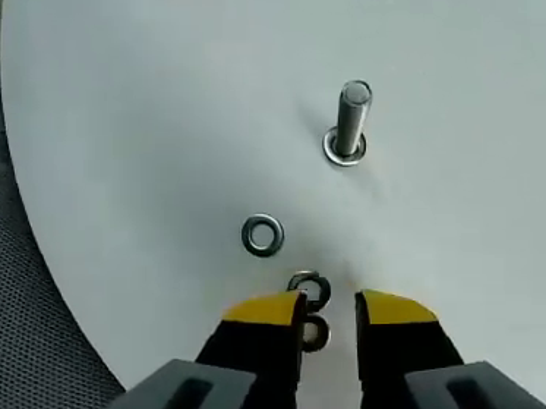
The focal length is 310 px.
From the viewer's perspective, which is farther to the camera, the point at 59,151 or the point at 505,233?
the point at 59,151

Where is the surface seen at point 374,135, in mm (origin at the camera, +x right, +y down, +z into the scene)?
(48, -32, 138)

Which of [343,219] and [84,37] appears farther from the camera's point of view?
[84,37]

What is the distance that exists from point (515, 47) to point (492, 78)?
37 mm

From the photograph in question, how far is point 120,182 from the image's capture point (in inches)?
6.24

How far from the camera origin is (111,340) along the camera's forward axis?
0.495ft

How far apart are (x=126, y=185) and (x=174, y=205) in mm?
34

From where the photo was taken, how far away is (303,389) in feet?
0.43

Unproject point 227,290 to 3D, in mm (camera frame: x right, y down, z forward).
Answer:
(-22, 41, 143)

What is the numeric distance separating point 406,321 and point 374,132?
0.09 metres

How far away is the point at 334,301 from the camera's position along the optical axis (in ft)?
0.44

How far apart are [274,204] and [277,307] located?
5.6cm

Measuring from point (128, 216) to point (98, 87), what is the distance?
90mm

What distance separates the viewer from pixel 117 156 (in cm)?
16.1

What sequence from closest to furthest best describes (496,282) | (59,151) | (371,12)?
(496,282)
(371,12)
(59,151)

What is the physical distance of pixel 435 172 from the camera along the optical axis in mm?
132

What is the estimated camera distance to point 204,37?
0.525 feet

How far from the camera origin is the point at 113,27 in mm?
176

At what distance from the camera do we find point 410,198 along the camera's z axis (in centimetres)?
13.3

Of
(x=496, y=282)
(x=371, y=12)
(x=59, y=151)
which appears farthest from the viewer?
(x=59, y=151)

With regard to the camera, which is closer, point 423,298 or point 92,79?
point 423,298

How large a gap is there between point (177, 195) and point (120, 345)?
0.10 m

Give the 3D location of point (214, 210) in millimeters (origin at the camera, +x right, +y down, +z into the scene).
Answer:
(-28, 3, 147)
